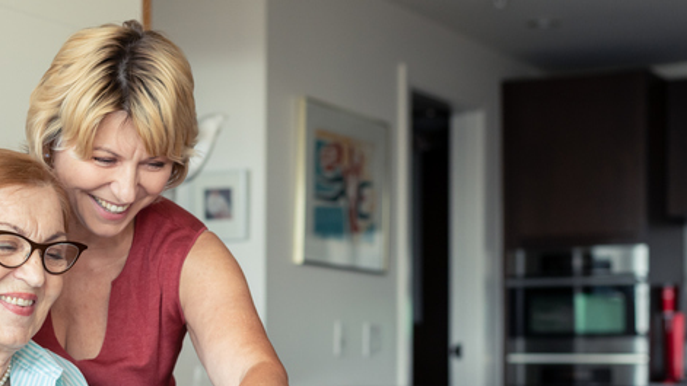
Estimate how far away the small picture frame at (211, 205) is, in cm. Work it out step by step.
Edge pixels: (174, 200), (248, 200)
Physical span ≈ 30.3 cm
Span in the image = 248 − 174 = 74 px
Focal length ≈ 1110 px
Distance from the camera = focal length × physical span ÷ span in the image = 1110 × 30.3 ÷ 74 = 454.5 cm
